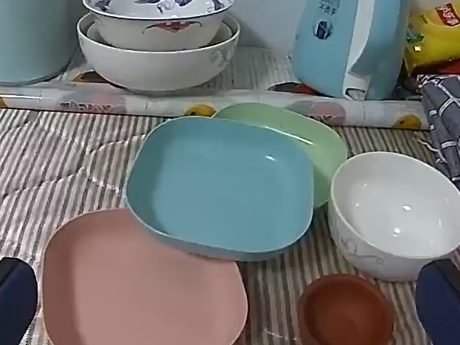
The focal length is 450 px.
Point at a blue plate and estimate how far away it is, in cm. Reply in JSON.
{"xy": [212, 187], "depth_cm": 37.4}
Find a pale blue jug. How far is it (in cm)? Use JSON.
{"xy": [15, 11], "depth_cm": 47.2}
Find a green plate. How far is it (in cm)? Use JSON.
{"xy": [327, 150], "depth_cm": 45.5}
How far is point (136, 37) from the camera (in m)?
0.467
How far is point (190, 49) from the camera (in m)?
0.492
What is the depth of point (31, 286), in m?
0.102
